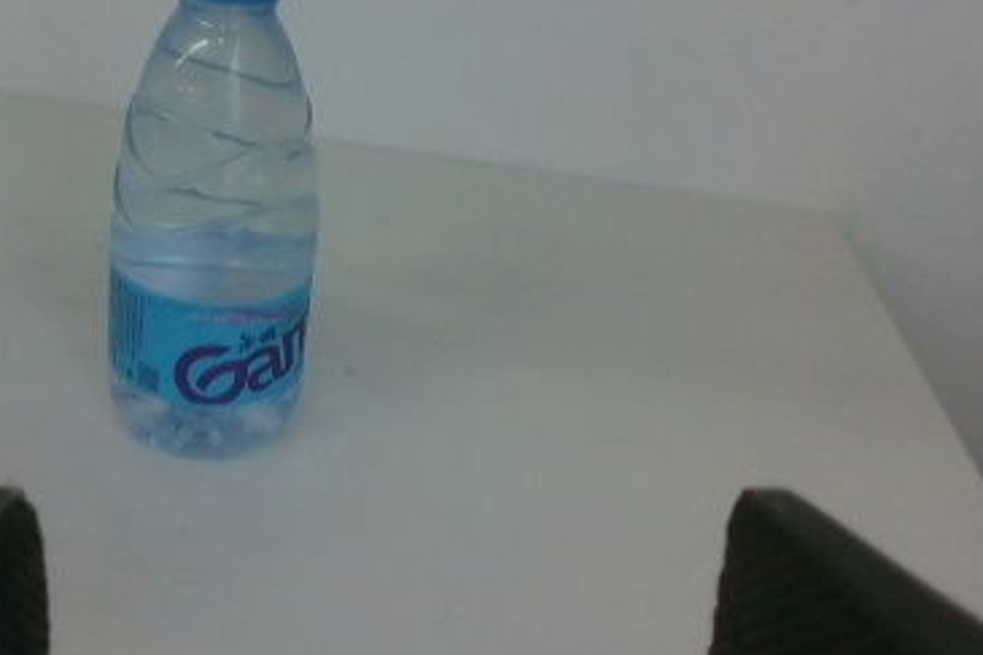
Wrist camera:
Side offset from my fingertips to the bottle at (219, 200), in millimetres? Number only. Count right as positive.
-39
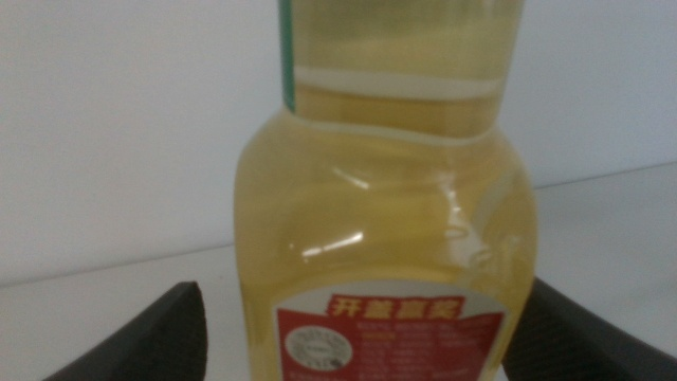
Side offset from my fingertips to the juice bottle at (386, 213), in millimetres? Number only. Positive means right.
26
